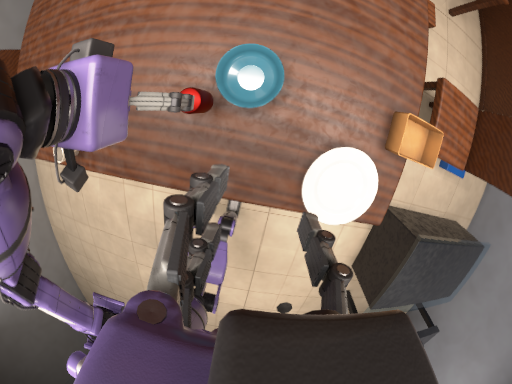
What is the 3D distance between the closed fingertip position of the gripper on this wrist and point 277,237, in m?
1.513

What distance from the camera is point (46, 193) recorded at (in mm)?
1598

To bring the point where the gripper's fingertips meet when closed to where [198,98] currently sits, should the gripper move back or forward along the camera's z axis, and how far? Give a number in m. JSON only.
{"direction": "forward", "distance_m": 0.254}

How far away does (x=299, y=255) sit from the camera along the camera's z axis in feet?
5.531

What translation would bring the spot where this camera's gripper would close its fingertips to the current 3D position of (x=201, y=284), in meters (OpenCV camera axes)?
(-0.040, 0.033, -0.034)

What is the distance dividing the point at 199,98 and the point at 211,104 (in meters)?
0.094

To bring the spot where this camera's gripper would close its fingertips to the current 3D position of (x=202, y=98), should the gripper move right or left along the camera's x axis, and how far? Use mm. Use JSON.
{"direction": "left", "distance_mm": 127}

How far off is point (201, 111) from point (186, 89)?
0.247 feet

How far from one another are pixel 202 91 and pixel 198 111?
5.2 cm

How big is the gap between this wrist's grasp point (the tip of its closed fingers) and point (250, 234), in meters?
1.497

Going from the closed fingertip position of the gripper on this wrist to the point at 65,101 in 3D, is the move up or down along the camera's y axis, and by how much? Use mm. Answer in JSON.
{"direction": "up", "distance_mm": 91}

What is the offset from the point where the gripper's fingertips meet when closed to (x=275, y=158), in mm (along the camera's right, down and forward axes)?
(51, -123, 415)

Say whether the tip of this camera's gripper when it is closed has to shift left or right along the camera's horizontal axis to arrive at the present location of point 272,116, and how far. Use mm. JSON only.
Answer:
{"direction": "right", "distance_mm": 40}

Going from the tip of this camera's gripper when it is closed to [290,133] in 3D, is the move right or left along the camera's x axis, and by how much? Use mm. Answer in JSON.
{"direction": "right", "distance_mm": 91}

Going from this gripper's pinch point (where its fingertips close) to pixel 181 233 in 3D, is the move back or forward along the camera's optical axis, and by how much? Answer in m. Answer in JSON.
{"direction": "back", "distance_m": 0.082}

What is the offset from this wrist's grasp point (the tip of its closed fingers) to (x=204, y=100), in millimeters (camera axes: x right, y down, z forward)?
(-126, -242, 276)

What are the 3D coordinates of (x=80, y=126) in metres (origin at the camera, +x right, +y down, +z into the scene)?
(-0.138, -0.051, 0.109)

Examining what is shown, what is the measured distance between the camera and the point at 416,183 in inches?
53.69

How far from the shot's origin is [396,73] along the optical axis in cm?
43.4

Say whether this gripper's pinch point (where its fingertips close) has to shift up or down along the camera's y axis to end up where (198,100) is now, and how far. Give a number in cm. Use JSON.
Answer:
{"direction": "up", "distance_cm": 23.3}
